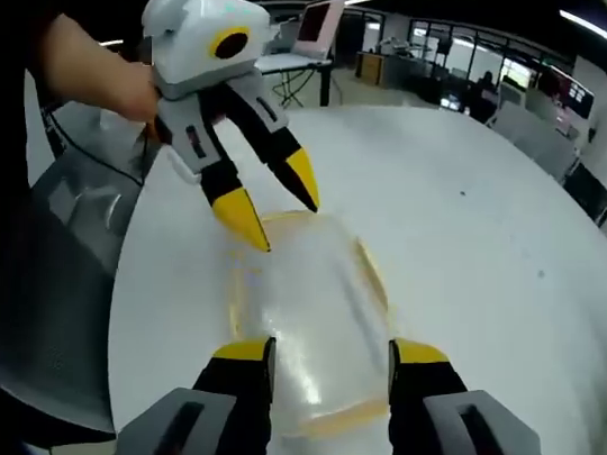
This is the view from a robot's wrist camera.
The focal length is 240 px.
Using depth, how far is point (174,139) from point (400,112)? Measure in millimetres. ~777 mm
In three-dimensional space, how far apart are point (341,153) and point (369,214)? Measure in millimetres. Roughly 186 mm.
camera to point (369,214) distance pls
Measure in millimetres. 330 mm, roughly.
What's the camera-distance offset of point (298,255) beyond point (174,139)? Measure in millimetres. Point (298,255) is farther by 150 mm.
